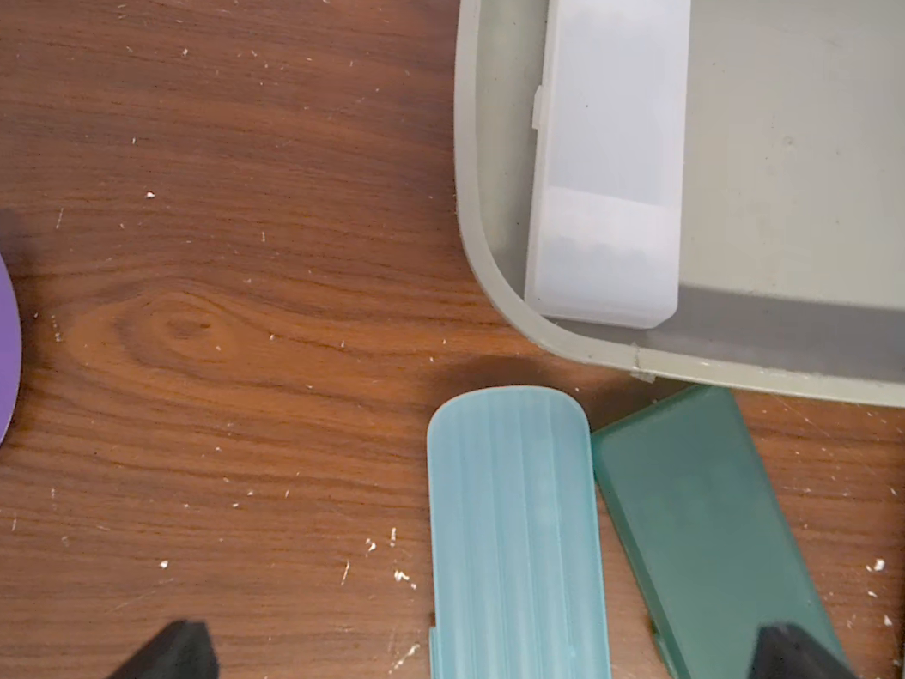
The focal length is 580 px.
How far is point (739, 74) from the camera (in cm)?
31.6
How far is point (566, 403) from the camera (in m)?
0.26
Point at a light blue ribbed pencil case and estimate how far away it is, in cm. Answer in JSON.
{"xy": [519, 638], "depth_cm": 24.9}
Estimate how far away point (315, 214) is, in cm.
28.6
